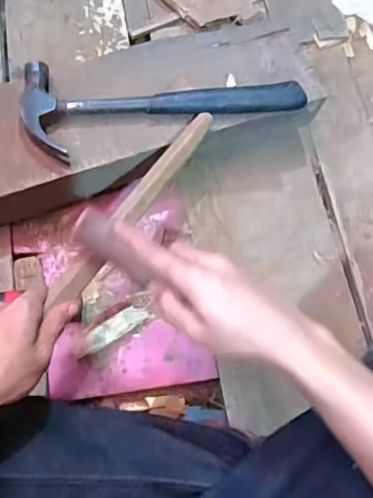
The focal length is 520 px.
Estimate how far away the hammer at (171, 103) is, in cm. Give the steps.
Opposite edges: (24, 81), (307, 103)
True size across the view: about 32.5 cm
Size in the image = sqrt((307 - 24)^2 + (103 - 81)^2) = 284 px
Distance from the camera = focal length * true size / size in the image = 520 * 32.5 / 284 = 59.5 cm
